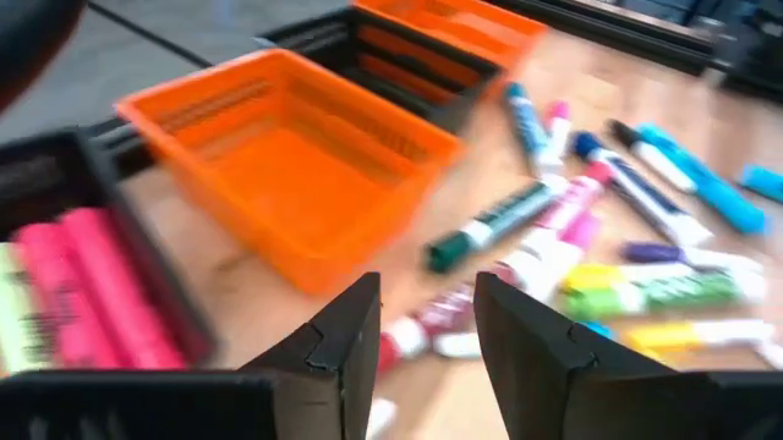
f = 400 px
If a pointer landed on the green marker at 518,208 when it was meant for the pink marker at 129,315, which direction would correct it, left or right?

Left

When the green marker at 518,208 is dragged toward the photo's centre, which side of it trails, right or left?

Right

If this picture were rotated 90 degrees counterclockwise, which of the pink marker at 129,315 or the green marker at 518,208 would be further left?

The green marker

